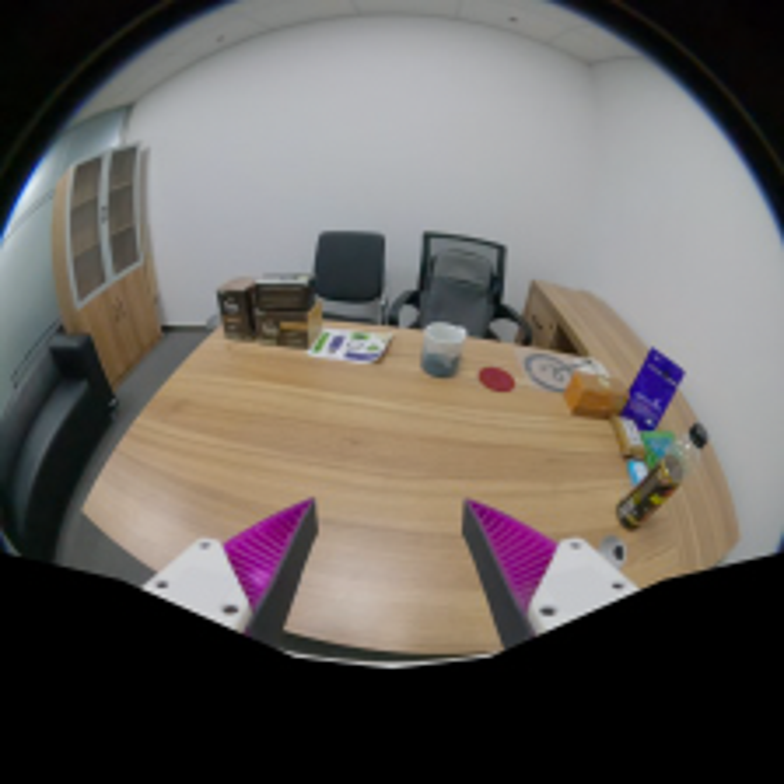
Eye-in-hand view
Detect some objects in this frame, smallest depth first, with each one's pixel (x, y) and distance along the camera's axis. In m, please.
1. orange box: [596, 397]; 0.567 m
2. brown cardboard box: [274, 292]; 0.634 m
3. brown cardboard box: [236, 299]; 0.654 m
4. red round coaster: [498, 379]; 0.685 m
5. brown cardboard box: [295, 330]; 0.690 m
6. wooden cabinet: [547, 327]; 1.199 m
7. black mesh office chair: [460, 274]; 1.281 m
8. black mesh office chair: [348, 264]; 1.541 m

